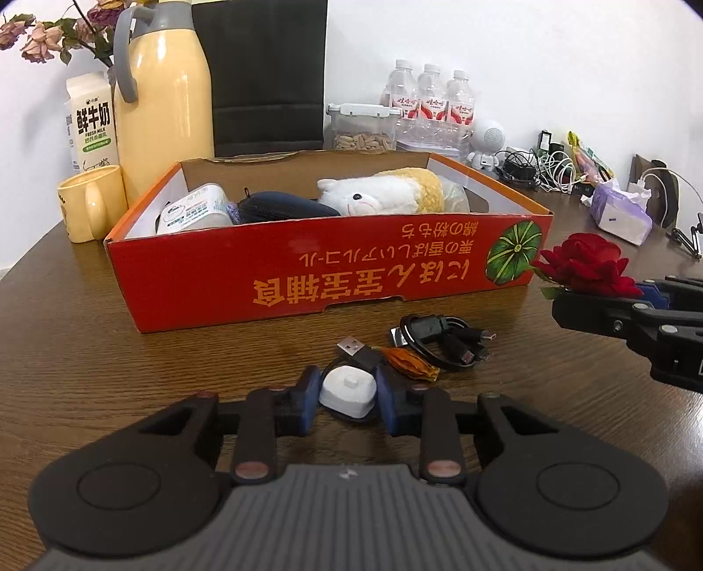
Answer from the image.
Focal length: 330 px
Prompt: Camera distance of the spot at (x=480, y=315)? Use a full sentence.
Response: From where the picture was taken, the spot at (x=480, y=315) is about 0.233 metres away.

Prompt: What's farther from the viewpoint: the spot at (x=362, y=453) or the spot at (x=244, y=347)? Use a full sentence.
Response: In this photo, of the spot at (x=362, y=453) and the spot at (x=244, y=347), the more distant one is the spot at (x=244, y=347).

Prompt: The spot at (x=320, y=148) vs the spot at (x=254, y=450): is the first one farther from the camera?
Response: yes

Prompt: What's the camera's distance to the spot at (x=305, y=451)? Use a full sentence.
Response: The estimated depth of the spot at (x=305, y=451) from the camera is 0.140 metres.

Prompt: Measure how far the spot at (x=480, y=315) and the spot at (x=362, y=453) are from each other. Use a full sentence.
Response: The spot at (x=480, y=315) and the spot at (x=362, y=453) are 0.144 metres apart.

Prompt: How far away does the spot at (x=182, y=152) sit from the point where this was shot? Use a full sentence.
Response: The estimated depth of the spot at (x=182, y=152) from the camera is 0.351 metres.

